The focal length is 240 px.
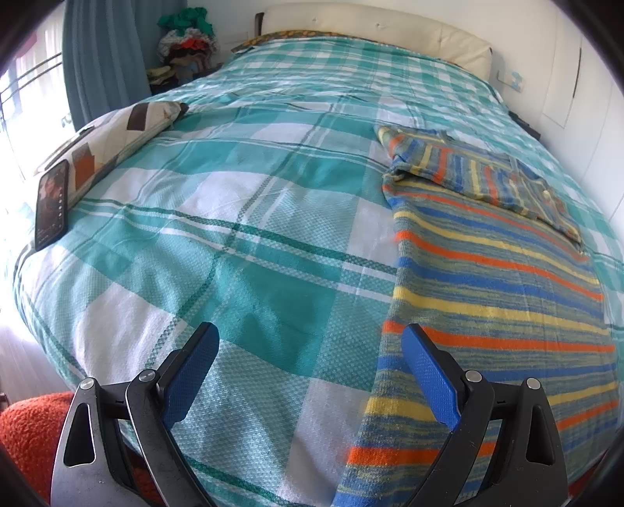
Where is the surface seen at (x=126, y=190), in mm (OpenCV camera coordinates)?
(-242, -91, 244)

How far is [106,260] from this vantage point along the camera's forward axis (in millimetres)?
160

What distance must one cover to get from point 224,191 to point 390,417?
23.1 cm

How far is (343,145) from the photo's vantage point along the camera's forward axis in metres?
0.30

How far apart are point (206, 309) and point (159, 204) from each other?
15.2 centimetres

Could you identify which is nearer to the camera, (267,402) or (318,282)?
(267,402)

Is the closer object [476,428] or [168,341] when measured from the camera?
[476,428]

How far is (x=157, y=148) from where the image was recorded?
31.7cm

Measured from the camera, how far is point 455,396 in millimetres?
57

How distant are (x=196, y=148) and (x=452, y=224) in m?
0.34

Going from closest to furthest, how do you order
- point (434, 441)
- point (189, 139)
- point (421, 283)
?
point (434, 441) < point (421, 283) < point (189, 139)

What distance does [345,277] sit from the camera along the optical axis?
166 mm

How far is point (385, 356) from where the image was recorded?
0.410 ft

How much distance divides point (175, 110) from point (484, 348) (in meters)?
0.60

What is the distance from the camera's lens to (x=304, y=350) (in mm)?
128

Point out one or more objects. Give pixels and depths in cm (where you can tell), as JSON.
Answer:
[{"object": "phone", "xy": [52, 205]}, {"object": "striped shirt", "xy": [495, 289], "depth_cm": 15.4}, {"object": "patterned pillow", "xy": [113, 140]}, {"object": "orange fuzzy rug", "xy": [27, 429]}]

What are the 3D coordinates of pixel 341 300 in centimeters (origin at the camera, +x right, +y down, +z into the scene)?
(2.1, 2.7, 15.4)

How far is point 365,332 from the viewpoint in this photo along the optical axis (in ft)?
0.46
